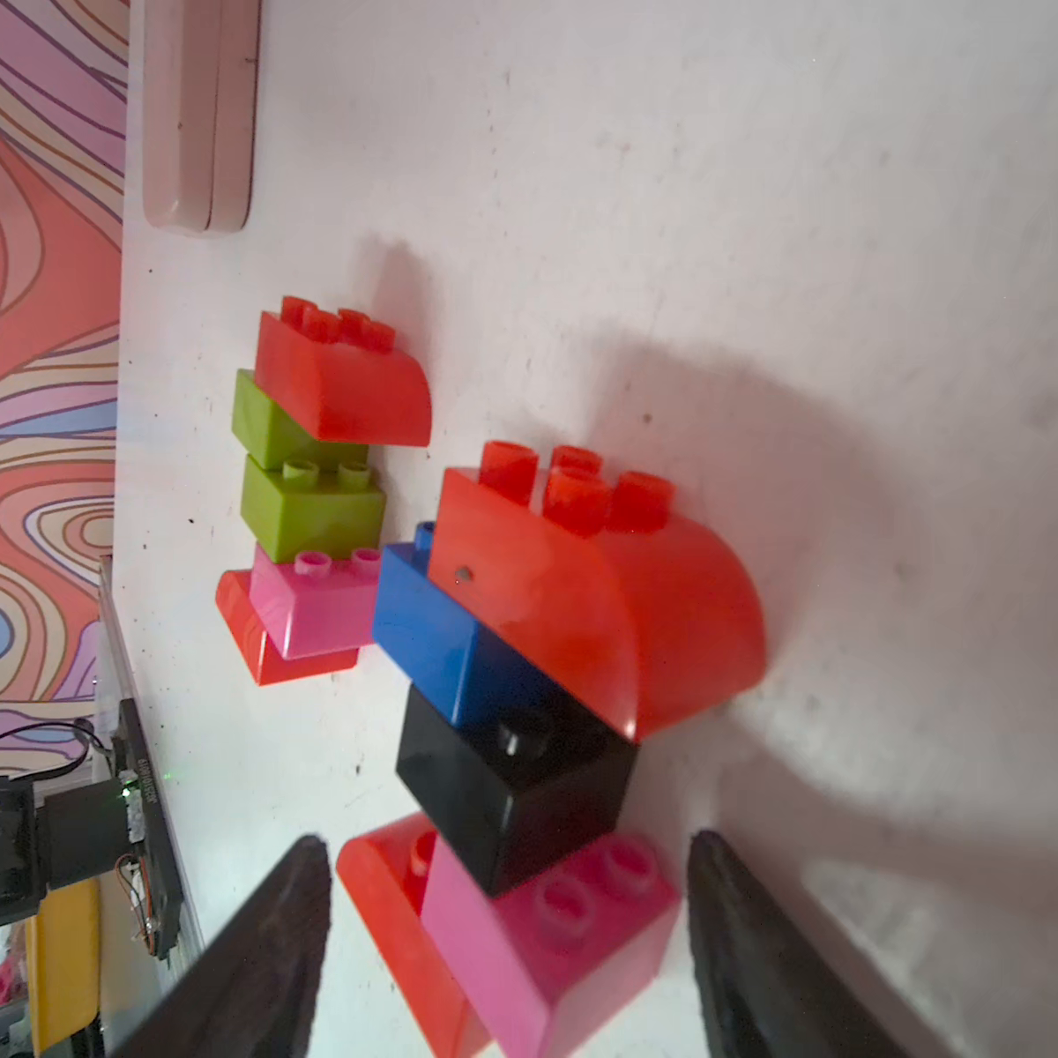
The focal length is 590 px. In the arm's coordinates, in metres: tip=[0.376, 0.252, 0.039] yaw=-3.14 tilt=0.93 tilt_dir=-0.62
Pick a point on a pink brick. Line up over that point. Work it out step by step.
Pink brick: at (545, 927)
Going straight down, the gripper lands at: (522, 862)
Offset right in the image ≈ 0.004 m
Offset up in the image ≈ -0.008 m
Image right, in the arm's axes = (cos(yaw), sin(yaw)) = (cos(-3.14), sin(-3.14)) = (-1.000, -0.002)
Image up, in the arm's axes = (-sin(yaw), cos(yaw)) = (0.002, -1.000)
Move = offset right × image right + offset up × image up = 0.004 × (-1.000, -0.002) + (-0.008) × (0.002, -1.000) = (-0.004, 0.008) m
New position = tip + move = (0.376, 0.252) + (-0.004, 0.008) = (0.372, 0.260) m
Length of the move = √((-0.004)² + 0.008²) = 0.009 m
Lined up already (within 0.02 m)? 0.009 < 0.02, so yes
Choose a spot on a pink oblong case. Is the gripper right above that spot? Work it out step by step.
Pink oblong case: at (196, 119)
Going straight down, the gripper lands at: (522, 862)
Offset right in the image ≈ -0.199 m
Offset up in the image ≈ 0.212 m
Image right, in the arm's axes = (cos(yaw), sin(yaw)) = (cos(-3.14), sin(-3.14)) = (-1.000, -0.002)
Image up, in the arm's axes = (-sin(yaw), cos(yaw)) = (0.002, -1.000)
Move = offset right × image right + offset up × image up = -0.199 × (-1.000, -0.002) + 0.212 × (0.002, -1.000) = (0.199, -0.212) m
New position = tip + move = (0.376, 0.252) + (0.199, -0.212) = (0.575, 0.040) m
Length of the move = √(0.199² + (-0.212)²) = 0.291 m
Lined up (within 0.02 m)? 0.291 ≥ 0.02, so no
